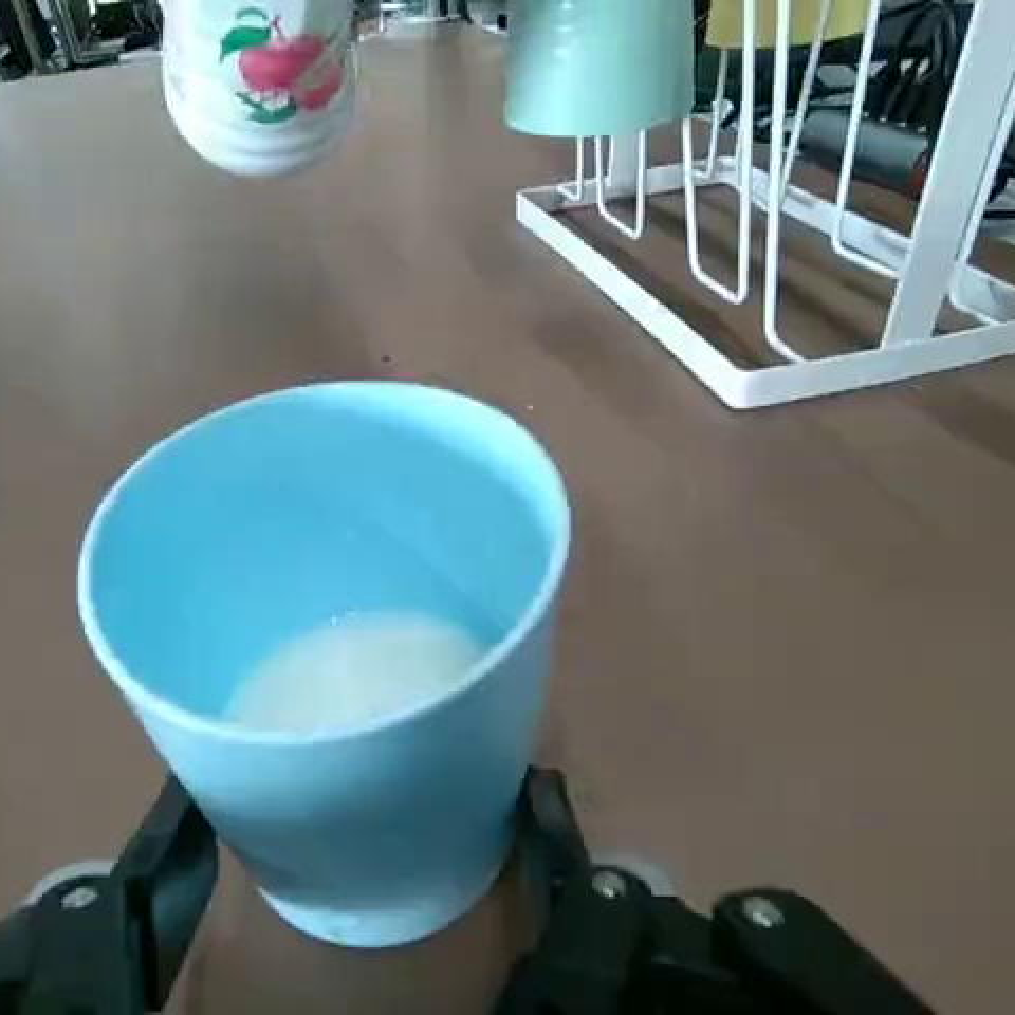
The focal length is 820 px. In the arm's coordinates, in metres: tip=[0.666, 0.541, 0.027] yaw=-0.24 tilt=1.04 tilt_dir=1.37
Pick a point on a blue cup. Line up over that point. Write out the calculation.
Blue cup: at (352, 658)
Spot straight below the gripper: (383, 854)
Error right in the image ≈ -0.003 m
Error up in the image ≈ 0.019 m
Image right, in the arm's axes = (cos(yaw), sin(yaw)) = (cos(-0.24), sin(-0.24)) = (0.971, -0.238)
Image up, in the arm's axes = (-sin(yaw), cos(yaw)) = (0.238, 0.971)
Move = error right × image right + error up × image up = -0.003 × (0.971, -0.238) + 0.019 × (0.238, 0.971) = (0.002, 0.019) m
New position = tip + move = (0.666, 0.541) + (0.002, 0.019) = (0.668, 0.560) m
Distance to move = √(0.002² + 0.019²) = 0.019 m
Lined up before the move (within 0.02 m)? 0.019 < 0.02, so yes
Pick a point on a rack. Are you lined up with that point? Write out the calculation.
Rack: at (796, 275)
Spot straight below the gripper: (383, 854)
Error right in the image ≈ 0.180 m
Error up in the image ≈ 0.264 m
Image right, in the arm's axes = (cos(yaw), sin(yaw)) = (cos(-0.24), sin(-0.24)) = (0.971, -0.238)
Image up, in the arm's axes = (-sin(yaw), cos(yaw)) = (0.238, 0.971)
Move = error right × image right + error up × image up = 0.180 × (0.971, -0.238) + 0.264 × (0.238, 0.971) = (0.238, 0.214) m
New position = tip + move = (0.666, 0.541) + (0.238, 0.214) = (0.904, 0.755) m
Distance to move = √(0.238² + 0.214²) = 0.320 m
Lined up (within 0.02 m)? 0.320 ≥ 0.02, so no
